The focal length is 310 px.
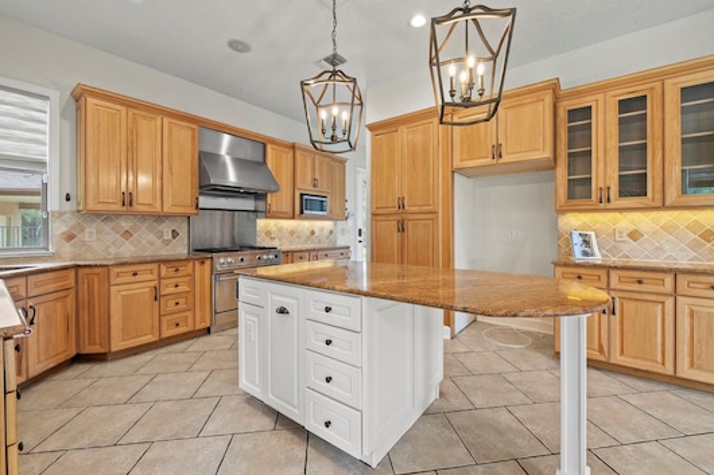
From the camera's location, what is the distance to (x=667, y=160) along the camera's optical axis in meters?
2.41

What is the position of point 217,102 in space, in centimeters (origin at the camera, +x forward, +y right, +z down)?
(420, -187, -182)

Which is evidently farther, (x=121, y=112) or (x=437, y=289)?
(x=121, y=112)

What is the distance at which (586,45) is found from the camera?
296 centimetres

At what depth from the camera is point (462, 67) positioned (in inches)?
62.7

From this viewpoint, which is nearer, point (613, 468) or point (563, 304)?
point (563, 304)

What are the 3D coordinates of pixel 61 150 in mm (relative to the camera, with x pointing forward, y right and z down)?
(3025, -2814, -844)

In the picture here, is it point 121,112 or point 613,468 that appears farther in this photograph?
point 121,112

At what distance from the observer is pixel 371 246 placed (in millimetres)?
3831

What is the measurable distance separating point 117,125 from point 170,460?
2943mm

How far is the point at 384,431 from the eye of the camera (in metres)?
1.62

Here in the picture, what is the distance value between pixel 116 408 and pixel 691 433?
3522 millimetres

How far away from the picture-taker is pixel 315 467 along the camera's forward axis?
5.30 ft

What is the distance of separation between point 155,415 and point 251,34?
125 inches

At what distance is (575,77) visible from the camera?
305cm

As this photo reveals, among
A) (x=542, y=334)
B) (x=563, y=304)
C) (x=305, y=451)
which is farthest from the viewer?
(x=542, y=334)

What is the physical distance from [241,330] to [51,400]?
4.63 ft

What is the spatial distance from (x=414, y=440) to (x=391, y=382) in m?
0.42

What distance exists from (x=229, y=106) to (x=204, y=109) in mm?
384

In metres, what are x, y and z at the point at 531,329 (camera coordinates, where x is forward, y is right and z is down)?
(3.52, 1.97, 1.02)

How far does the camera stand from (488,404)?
213 centimetres

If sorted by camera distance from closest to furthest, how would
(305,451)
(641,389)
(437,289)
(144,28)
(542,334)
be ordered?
1. (437,289)
2. (305,451)
3. (641,389)
4. (144,28)
5. (542,334)

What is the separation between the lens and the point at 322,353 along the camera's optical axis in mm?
1656
